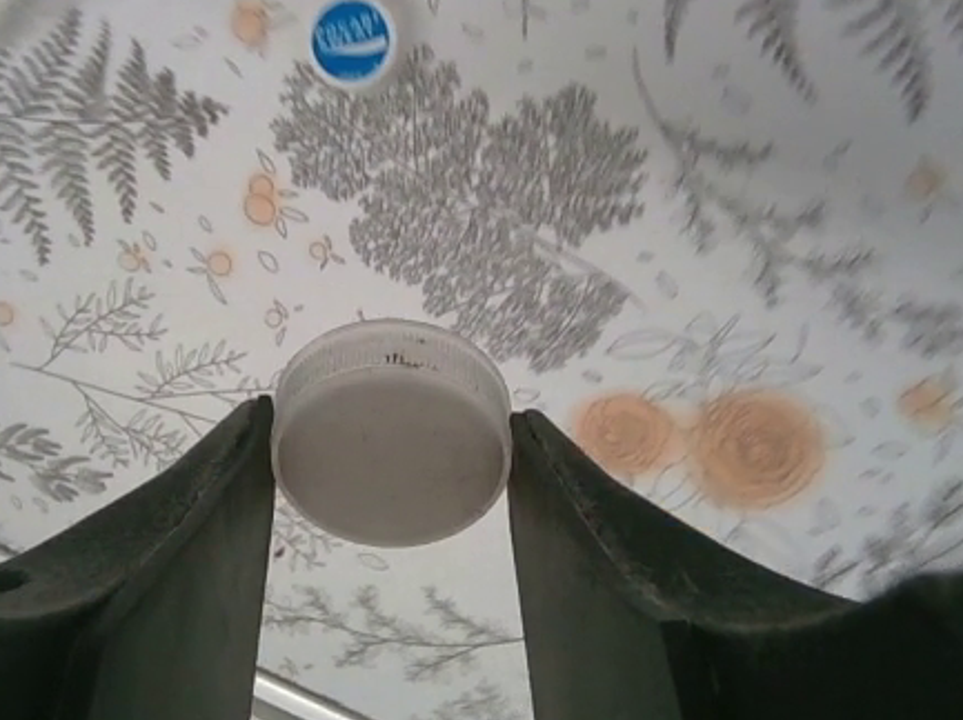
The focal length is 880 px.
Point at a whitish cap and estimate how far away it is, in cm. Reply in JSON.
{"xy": [394, 436], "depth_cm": 13.8}
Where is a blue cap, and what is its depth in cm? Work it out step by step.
Position in the image: (354, 36)
Edges: (310, 40), (396, 40)
Apparent size = 396 - 310 = 86 px
Physical size: about 2.7 cm
Depth = focal length * physical size / apparent size = 880 * 2.7 / 86 = 27.6 cm
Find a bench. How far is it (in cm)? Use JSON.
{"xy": [846, 116], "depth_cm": 25.6}
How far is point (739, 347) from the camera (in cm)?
27.3
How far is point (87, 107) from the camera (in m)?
0.30
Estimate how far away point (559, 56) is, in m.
0.27
